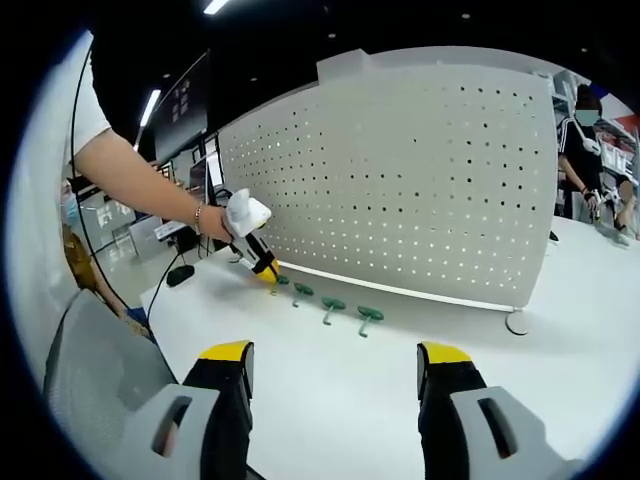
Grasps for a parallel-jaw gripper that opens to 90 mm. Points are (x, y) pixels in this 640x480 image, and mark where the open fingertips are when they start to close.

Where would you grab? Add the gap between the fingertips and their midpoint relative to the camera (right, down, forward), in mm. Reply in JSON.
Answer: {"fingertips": [[316, 311], [336, 295]], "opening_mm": 52, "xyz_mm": [-8, 101, 361]}

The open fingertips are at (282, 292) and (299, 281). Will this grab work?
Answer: No

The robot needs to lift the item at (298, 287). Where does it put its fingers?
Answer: [[293, 297], [309, 284]]

